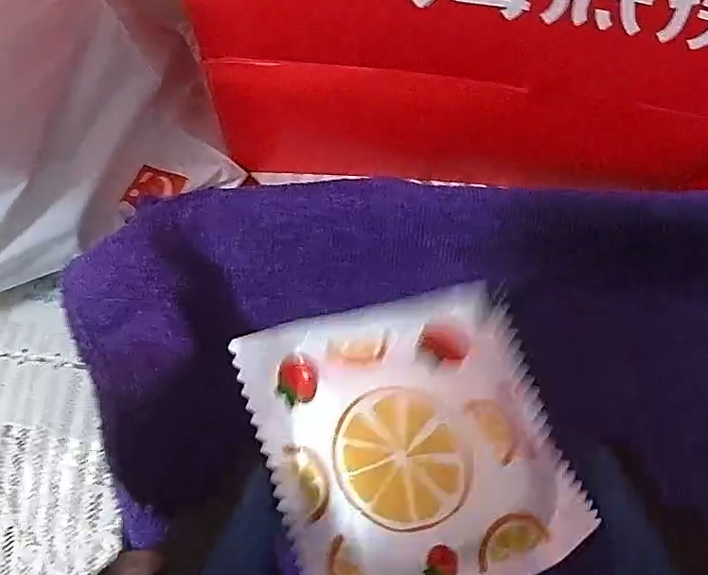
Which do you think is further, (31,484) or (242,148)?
(242,148)

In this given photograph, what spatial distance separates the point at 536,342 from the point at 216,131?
13.4 cm

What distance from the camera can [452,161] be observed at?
0.608 ft

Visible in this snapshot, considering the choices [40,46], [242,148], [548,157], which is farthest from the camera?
[242,148]

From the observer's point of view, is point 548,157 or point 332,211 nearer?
point 332,211

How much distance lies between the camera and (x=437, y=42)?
0.148m

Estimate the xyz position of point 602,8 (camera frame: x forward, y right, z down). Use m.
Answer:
(0.128, 0.062, -0.073)

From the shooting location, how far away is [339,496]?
139mm

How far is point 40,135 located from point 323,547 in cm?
13.9

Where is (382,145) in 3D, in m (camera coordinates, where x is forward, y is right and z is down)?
(0.184, 0.009, -0.046)

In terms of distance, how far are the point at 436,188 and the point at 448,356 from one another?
0.046m

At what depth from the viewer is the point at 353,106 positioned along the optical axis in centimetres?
17.4

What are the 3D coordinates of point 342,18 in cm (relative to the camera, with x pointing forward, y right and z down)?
(14.6, -0.5, -7.3)

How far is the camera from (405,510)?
0.456 feet

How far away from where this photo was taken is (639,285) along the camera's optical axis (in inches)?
6.65

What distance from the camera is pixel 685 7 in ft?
0.394

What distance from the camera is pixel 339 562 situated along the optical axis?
135 mm

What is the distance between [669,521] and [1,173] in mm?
180

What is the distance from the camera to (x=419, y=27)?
0.144 m

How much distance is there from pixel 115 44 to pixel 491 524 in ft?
0.586

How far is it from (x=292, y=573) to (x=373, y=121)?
0.440 ft

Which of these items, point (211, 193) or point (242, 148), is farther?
point (242, 148)

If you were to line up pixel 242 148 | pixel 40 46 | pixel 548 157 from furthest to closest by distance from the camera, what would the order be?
1. pixel 242 148
2. pixel 548 157
3. pixel 40 46
